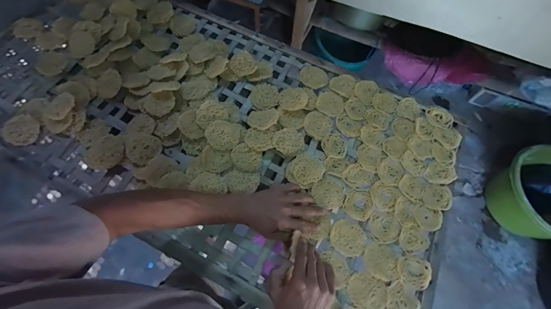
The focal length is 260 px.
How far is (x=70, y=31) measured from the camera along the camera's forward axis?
653 millimetres

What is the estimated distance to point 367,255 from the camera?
51.6cm

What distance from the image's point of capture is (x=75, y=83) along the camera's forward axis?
602mm

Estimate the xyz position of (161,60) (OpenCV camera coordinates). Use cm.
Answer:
(-28.5, -23.5, 65.4)

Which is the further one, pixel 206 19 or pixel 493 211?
pixel 493 211

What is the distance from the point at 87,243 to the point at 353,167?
0.486m

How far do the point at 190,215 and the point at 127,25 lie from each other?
1.804 ft

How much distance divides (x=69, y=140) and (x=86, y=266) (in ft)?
1.246

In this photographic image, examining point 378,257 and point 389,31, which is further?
point 389,31

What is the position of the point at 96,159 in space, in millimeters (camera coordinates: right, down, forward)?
(-365, 11, 536)

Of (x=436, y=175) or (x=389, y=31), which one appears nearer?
(x=436, y=175)

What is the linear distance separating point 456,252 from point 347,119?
122.7 centimetres

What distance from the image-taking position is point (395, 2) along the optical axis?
107.6 centimetres

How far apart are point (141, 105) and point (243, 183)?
0.307m

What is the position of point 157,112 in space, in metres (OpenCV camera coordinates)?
(-0.267, -0.094, 0.591)

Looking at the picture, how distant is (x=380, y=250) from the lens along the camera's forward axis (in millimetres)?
526

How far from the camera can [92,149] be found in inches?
21.74

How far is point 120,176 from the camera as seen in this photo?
552 millimetres

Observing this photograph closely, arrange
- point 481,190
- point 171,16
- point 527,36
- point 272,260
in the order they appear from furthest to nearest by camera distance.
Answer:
point 481,190 > point 527,36 > point 171,16 > point 272,260

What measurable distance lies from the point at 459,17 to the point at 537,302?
1338mm

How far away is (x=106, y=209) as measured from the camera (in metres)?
0.352

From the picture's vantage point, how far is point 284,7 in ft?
5.410

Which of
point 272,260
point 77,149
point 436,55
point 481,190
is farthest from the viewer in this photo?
point 481,190
